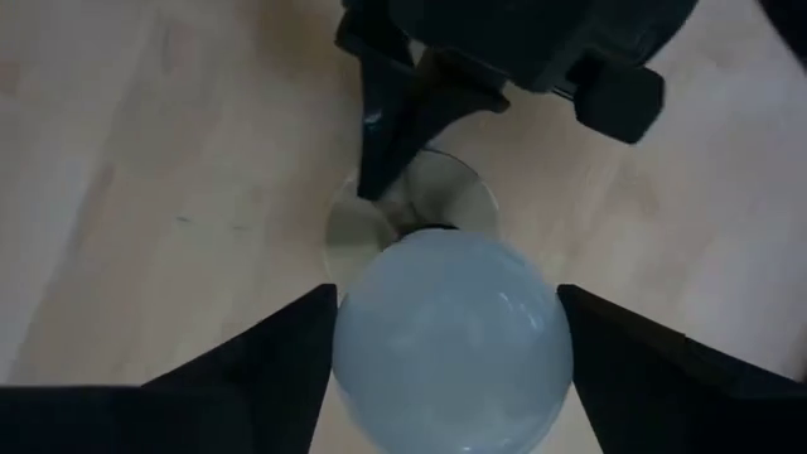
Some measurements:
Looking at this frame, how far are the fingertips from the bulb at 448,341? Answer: 2.0 cm.
